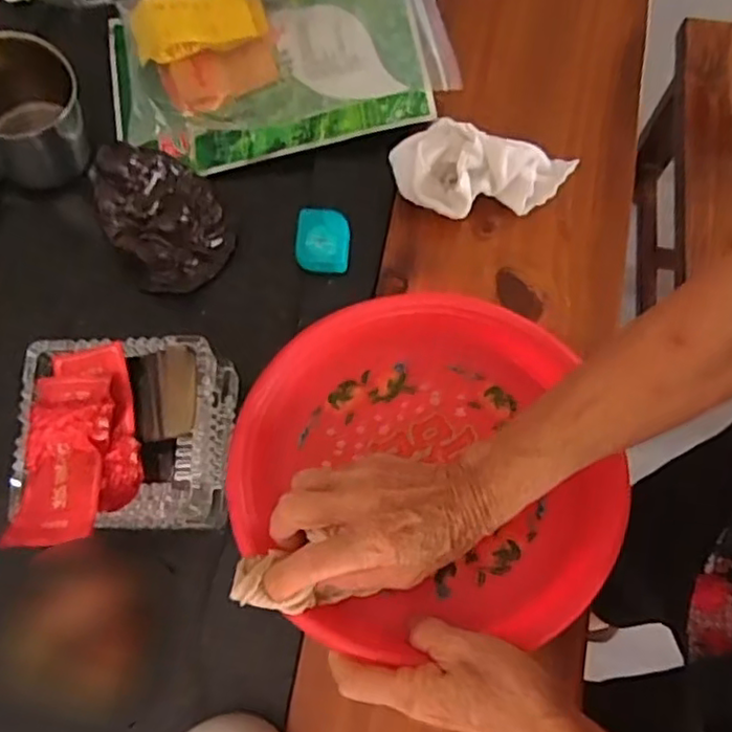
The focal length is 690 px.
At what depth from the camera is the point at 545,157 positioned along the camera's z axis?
21.47 inches

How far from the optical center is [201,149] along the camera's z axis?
58.6cm

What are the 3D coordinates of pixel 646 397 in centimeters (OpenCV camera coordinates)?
(14.7, 1.7, 35.5)

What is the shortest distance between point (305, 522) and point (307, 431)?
0.365 ft

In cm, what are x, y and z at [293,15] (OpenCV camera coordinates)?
(-6.1, -30.2, 61.5)

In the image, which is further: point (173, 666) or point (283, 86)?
point (283, 86)

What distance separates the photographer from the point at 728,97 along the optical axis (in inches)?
38.55

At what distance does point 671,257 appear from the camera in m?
1.20

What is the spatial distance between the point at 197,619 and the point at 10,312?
283 millimetres

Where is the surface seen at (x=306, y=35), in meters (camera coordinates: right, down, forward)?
(-0.049, -0.279, 0.601)

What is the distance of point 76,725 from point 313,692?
0.519ft

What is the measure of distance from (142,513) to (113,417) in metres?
0.07

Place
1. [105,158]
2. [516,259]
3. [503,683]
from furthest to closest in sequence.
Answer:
1. [516,259]
2. [105,158]
3. [503,683]

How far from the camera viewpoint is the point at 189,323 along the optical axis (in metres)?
0.55

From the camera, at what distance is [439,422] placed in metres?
0.49

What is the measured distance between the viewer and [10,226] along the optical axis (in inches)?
23.12

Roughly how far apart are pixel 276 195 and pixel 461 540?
32.6cm

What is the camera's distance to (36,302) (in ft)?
1.84

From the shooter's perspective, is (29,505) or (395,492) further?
(29,505)

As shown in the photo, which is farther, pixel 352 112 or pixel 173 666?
pixel 352 112

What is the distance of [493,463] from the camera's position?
0.39 meters

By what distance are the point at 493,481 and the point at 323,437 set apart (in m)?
0.15

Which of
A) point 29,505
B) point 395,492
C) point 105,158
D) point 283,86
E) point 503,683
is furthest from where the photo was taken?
point 283,86
